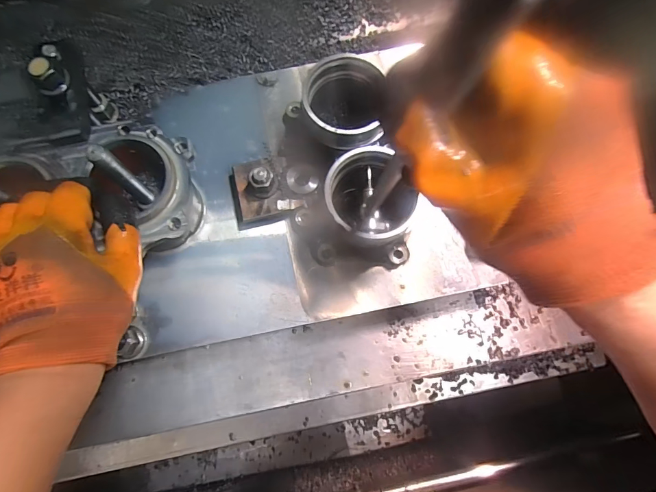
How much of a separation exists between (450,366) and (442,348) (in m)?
0.02

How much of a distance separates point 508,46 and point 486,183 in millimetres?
52

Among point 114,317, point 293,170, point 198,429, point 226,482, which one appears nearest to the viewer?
point 114,317

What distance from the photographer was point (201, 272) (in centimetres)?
39.8

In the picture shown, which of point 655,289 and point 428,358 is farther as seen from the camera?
point 428,358

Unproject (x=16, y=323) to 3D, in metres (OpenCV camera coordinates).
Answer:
(-0.196, 0.048, 0.226)

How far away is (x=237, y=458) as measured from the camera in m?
0.71

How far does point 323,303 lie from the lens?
0.40m

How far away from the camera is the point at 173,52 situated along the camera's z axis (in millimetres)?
471

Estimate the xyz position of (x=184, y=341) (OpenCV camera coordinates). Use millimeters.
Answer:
(-146, 97, 378)

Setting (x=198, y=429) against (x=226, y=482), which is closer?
(x=198, y=429)

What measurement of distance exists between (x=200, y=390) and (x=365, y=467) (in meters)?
0.43

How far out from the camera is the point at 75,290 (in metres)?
0.23

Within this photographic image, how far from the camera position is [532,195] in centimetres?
16.0

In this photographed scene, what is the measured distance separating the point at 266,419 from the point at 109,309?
0.32 m

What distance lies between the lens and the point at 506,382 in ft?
1.75

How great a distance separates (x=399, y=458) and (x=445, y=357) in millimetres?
387

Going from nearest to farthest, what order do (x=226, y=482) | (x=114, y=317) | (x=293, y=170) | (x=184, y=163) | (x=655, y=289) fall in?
(x=655, y=289), (x=114, y=317), (x=184, y=163), (x=293, y=170), (x=226, y=482)

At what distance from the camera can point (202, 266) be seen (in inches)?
15.75

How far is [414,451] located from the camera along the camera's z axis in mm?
724

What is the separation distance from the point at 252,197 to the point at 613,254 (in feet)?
1.00

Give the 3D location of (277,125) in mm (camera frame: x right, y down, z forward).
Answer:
(-58, -136, 434)
